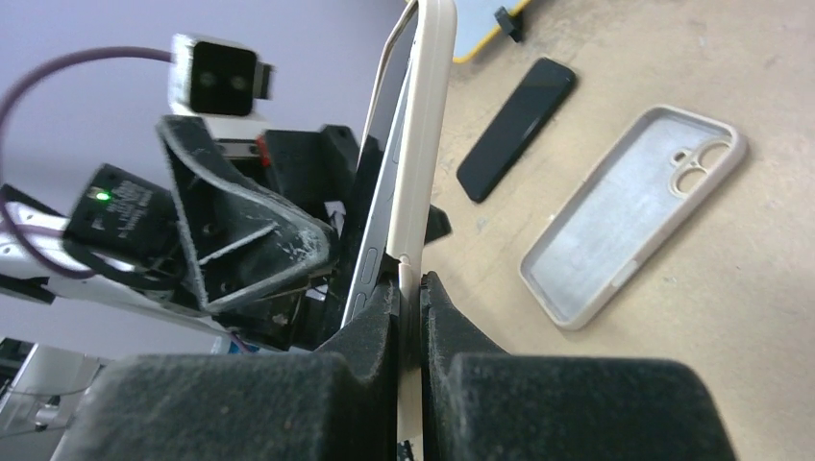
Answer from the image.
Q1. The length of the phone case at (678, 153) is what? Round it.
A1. It measures roughly 15 cm.

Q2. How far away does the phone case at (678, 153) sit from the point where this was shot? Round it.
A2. The phone case at (678, 153) sits about 25 cm away.

